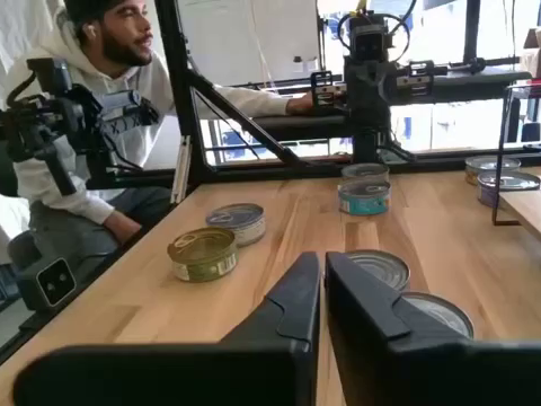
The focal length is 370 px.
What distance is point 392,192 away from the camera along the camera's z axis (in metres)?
0.64

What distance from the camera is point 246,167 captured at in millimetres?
836

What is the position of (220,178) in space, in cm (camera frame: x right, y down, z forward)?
(-10.9, -5.3, 81.7)

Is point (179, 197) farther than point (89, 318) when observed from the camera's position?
Yes

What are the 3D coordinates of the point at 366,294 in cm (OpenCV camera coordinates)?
(2.0, 1.9, 7.5)

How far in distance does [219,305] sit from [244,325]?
0.35m

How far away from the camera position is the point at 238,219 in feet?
1.73

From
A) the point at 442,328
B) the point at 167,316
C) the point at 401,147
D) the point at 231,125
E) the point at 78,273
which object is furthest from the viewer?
the point at 231,125

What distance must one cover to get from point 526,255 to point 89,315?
49.7 cm

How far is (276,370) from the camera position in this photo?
0.117 feet

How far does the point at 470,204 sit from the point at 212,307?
0.41 meters

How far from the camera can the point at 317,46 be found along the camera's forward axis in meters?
3.08

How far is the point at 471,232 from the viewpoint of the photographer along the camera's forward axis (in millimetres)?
469

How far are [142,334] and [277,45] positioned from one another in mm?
3129

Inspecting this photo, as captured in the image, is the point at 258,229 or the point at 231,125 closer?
the point at 258,229

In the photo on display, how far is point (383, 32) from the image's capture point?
1.750 ft

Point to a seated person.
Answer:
(77, 77)

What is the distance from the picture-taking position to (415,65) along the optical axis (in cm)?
53.9
